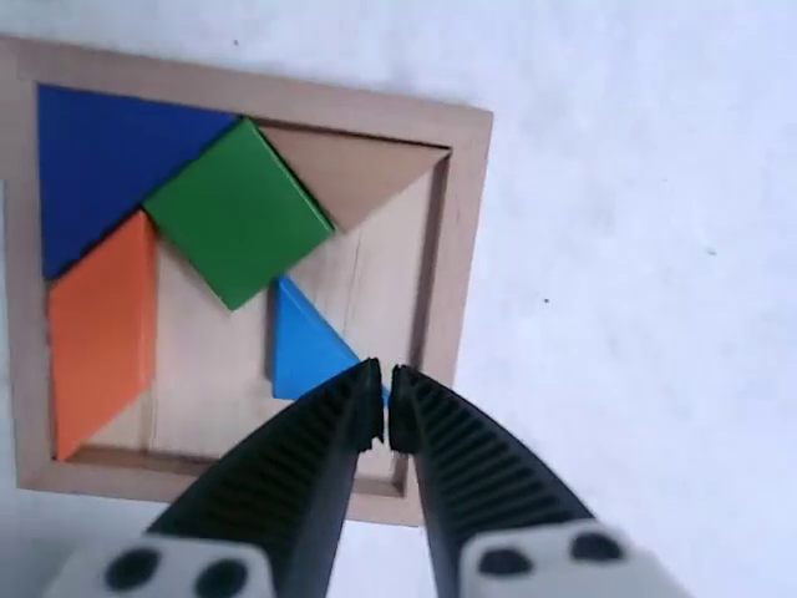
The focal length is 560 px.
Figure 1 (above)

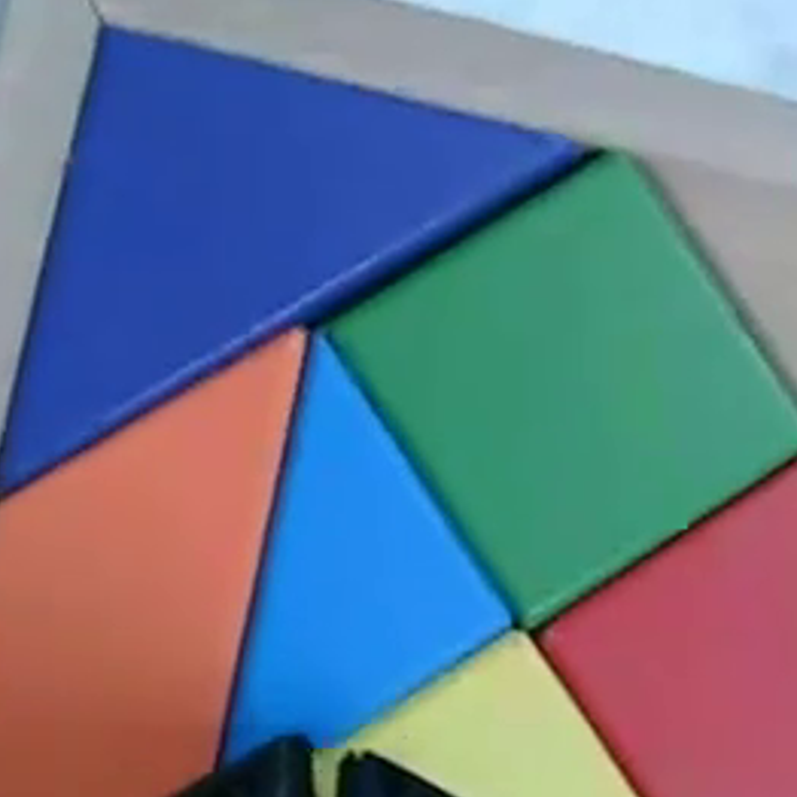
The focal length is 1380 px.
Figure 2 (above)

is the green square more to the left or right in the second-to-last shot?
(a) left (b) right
a
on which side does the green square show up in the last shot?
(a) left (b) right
b
